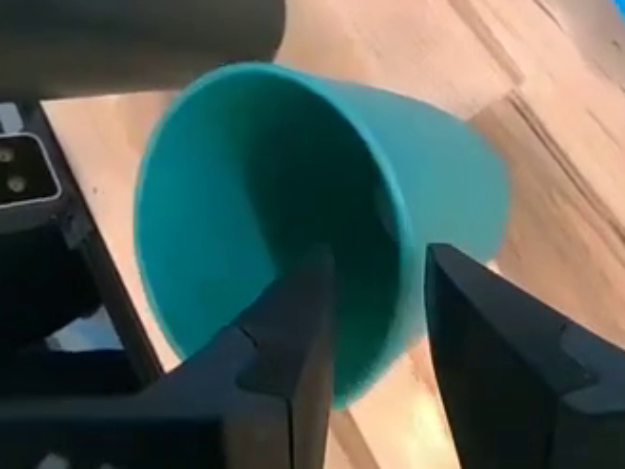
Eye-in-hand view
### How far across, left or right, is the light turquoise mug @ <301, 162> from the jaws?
left by 0.7 inches

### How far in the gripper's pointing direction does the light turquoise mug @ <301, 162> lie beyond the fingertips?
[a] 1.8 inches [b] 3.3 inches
b

